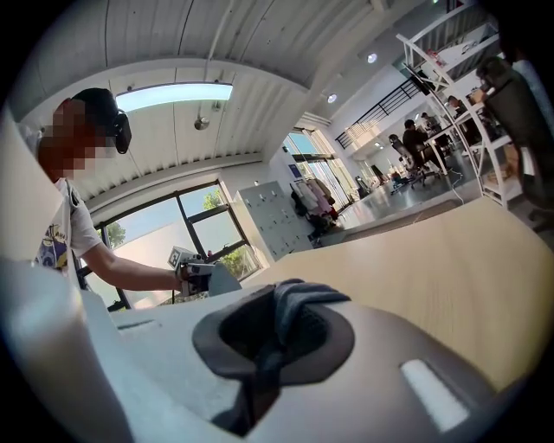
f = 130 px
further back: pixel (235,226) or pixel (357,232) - pixel (235,226)
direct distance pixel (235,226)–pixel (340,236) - 2.20m
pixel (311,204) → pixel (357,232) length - 1.25m
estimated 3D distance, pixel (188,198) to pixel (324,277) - 2.91m
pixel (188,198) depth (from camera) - 2.37m
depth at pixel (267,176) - 3.13m
